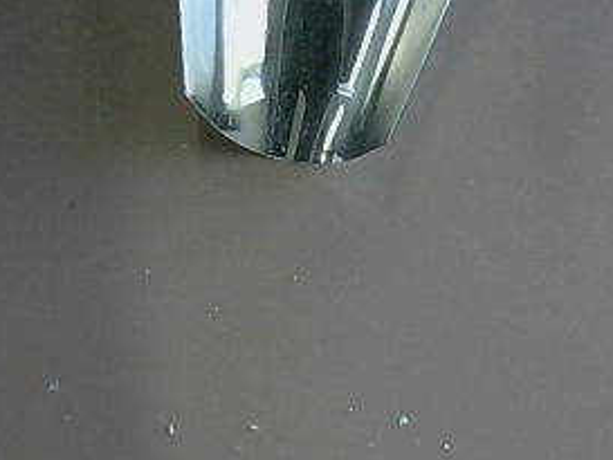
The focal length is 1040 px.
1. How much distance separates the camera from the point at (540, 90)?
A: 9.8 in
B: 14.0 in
B
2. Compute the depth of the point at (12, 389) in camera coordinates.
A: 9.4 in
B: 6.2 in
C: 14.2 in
C
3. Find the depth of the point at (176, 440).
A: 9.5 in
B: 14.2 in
B
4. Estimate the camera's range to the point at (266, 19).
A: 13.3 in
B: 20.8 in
A
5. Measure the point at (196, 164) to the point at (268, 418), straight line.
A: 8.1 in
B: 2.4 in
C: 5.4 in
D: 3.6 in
D
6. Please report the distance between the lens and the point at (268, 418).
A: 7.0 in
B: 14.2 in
B
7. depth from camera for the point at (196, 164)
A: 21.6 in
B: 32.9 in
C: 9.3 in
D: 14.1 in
D
